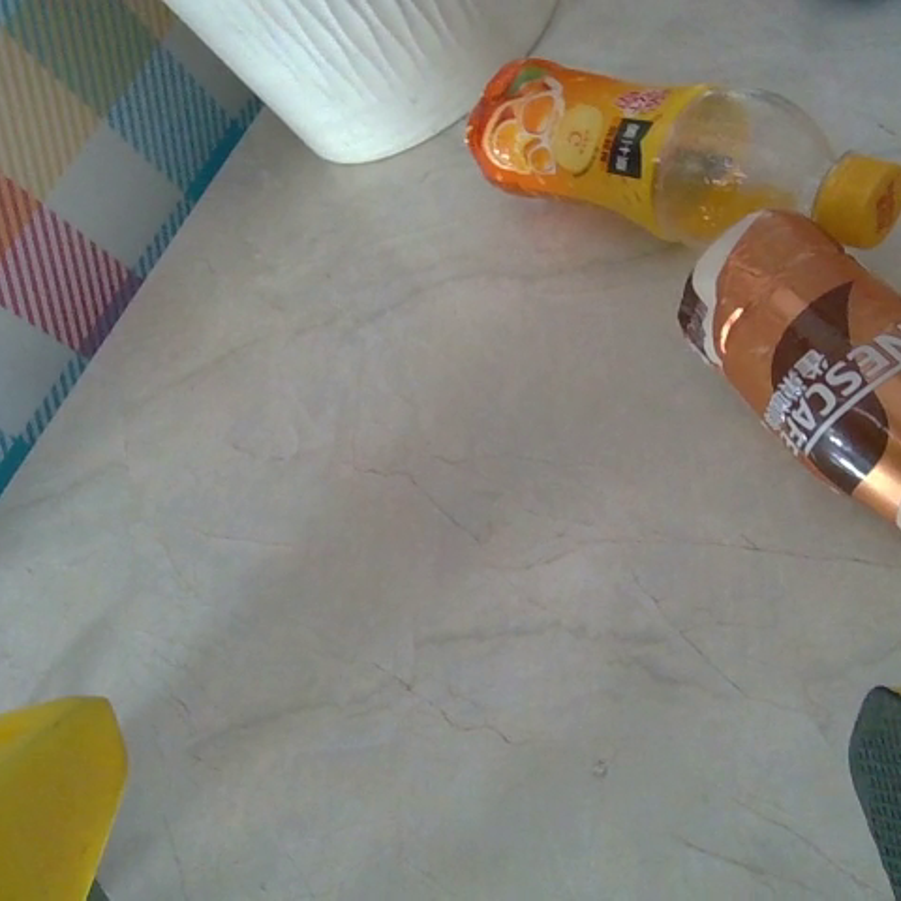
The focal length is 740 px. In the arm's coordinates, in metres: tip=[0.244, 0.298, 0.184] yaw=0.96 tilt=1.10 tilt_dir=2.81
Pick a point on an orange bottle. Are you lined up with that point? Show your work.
Orange bottle: at (616, 139)
Where the gripper would land if it went straight down: (756, 839)
Offset right in the image ~ 0.007 m, ignoring height (the point only appears left of the landing spot because of the viewpoint)
Offset up in the image ~ 0.253 m
Image right, in the arm's axes = (cos(yaw), sin(yaw)) = (cos(0.96), sin(0.96)) = (0.574, 0.819)
Image up, in the arm's axes = (-sin(yaw), cos(yaw)) = (-0.819, 0.574)
Move = offset right * image right + offset up * image up = 0.007 * (0.574, 0.819) + 0.253 * (-0.819, 0.574) = (-0.203, 0.151) m
New position = tip + move = (0.244, 0.298) + (-0.203, 0.151) = (0.041, 0.449) m
Length of the move = sqrt((-0.203)**2 + 0.151**2) = 0.253 m
Lined up (within 0.02 m)? 0.253 >= 0.02, so no
